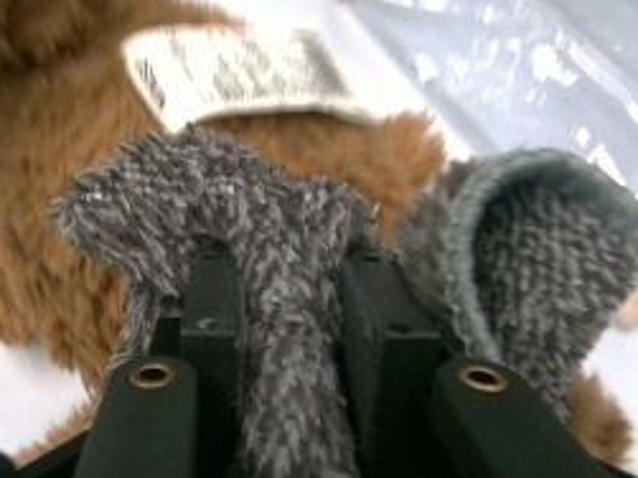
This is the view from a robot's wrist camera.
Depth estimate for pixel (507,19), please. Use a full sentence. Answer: Relative to the camera, pixel (507,19) sits at a depth of 347 millimeters.
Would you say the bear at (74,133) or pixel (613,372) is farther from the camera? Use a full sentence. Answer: Measured from the camera, the farther of the bear at (74,133) and pixel (613,372) is pixel (613,372).
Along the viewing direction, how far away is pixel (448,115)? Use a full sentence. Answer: Along the camera's viewing axis, pixel (448,115) is 304 millimeters out.
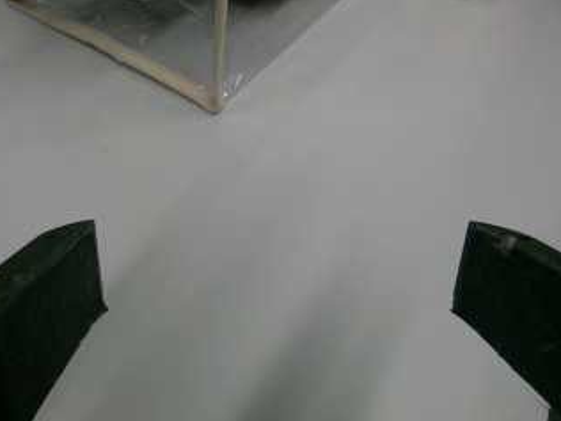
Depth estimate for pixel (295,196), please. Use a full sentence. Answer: Relative to the camera, pixel (295,196) sits at a depth of 222 millimeters.
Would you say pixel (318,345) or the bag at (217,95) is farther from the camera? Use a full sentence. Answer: Measured from the camera, the farther of pixel (318,345) and the bag at (217,95) is the bag at (217,95).
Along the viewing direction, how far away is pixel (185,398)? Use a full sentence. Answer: Along the camera's viewing axis, pixel (185,398) is 159 millimeters out.
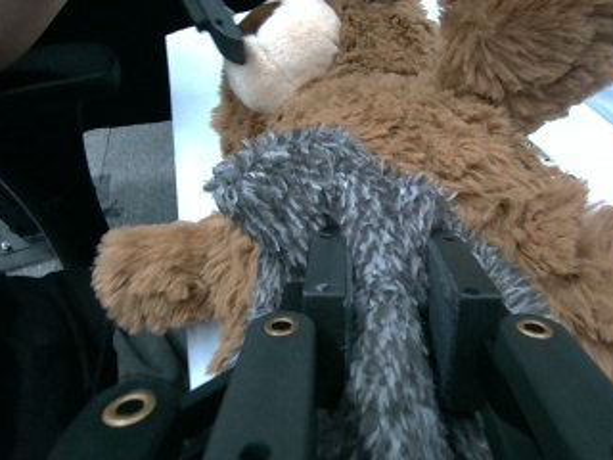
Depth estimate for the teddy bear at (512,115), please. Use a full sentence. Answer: Relative to the camera, the teddy bear at (512,115) sits at a depth of 157 millimeters.
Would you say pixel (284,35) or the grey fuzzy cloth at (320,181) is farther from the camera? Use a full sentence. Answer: Measured from the camera, the farther of pixel (284,35) and the grey fuzzy cloth at (320,181) is pixel (284,35).
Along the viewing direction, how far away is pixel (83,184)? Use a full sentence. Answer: Along the camera's viewing axis, pixel (83,184) is 477 millimeters out.
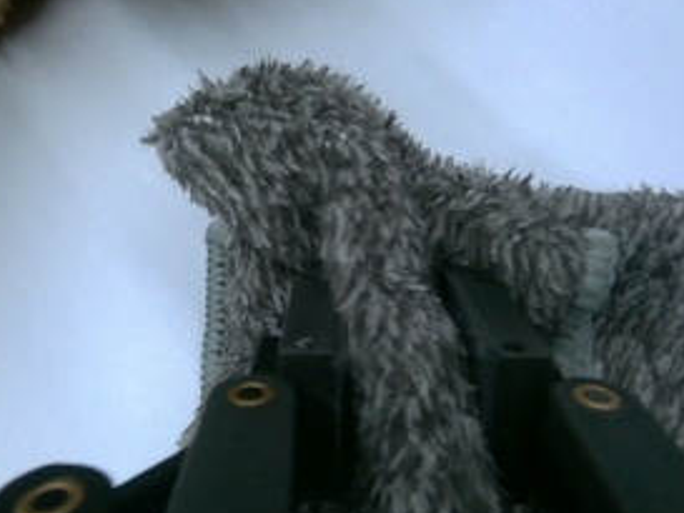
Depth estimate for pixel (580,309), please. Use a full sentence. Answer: Relative to the camera, pixel (580,309) sits at a depth of 87 millimeters.
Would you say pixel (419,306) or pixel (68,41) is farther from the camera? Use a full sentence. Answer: Measured from the camera, the farther of pixel (419,306) and pixel (68,41) is pixel (68,41).
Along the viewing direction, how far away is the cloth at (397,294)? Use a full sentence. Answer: Along the camera's viewing axis, the cloth at (397,294) is 81 millimeters out.
